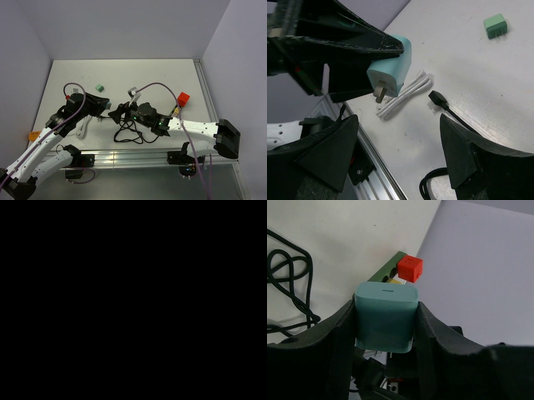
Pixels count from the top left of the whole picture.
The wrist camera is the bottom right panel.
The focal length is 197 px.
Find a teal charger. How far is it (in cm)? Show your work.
Location: (385, 320)
Endpoints: (382, 351), (388, 282)
Size in the image = √((388 - 382)² + (351 - 282)²) = 69 px
True size ≈ 4.8 cm
Depth = focal length · true size / size in the image = 197 · 4.8 / 69 = 13.7 cm
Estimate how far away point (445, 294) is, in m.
0.822
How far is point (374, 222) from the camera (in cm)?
49.1
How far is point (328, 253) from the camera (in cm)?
39.5
